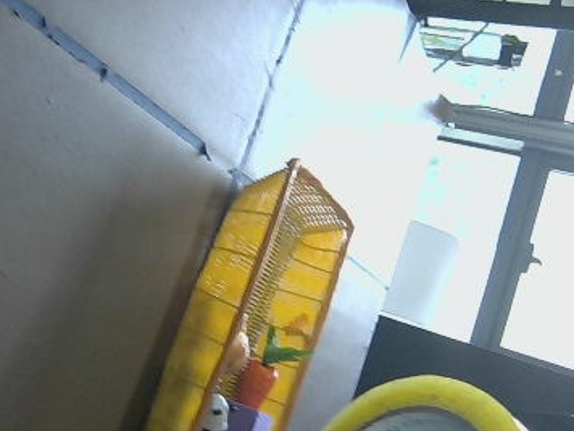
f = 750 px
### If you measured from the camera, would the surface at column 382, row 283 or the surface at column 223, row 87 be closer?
the surface at column 223, row 87

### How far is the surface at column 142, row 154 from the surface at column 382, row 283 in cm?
92.8 cm

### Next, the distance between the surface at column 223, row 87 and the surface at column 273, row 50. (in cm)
10.6 cm

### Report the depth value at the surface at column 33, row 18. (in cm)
46.9 cm

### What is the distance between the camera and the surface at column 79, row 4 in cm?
50.5 cm

